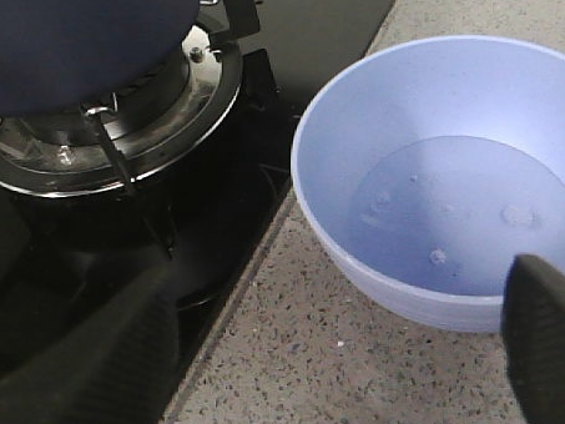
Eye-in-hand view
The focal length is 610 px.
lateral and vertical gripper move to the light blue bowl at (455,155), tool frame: Right by 6.3 centimetres and down by 5.2 centimetres
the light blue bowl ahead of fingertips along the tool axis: 20.3 centimetres
